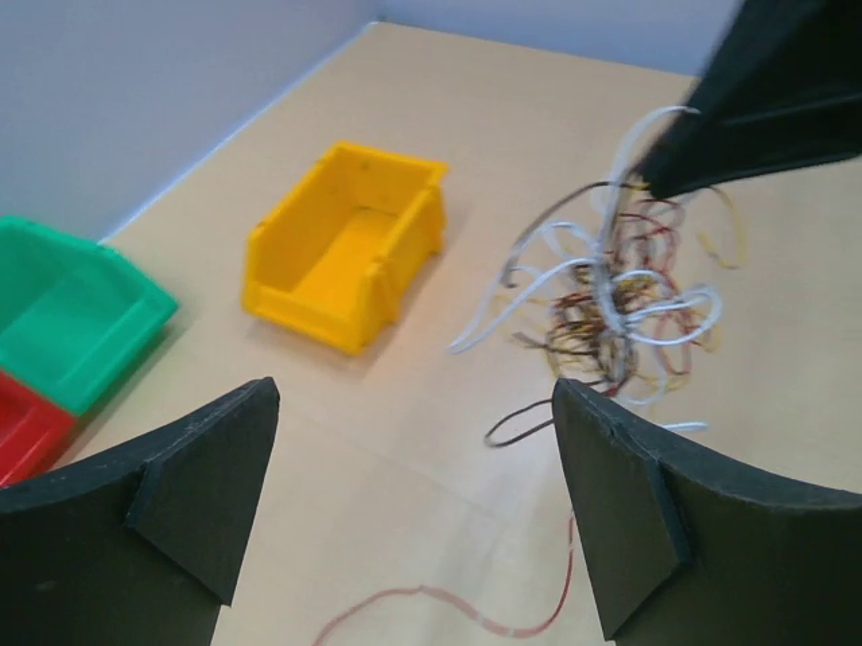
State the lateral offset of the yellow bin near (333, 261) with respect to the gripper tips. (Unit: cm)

9.0 centimetres to the left

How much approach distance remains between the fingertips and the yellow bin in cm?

28.6 centimetres

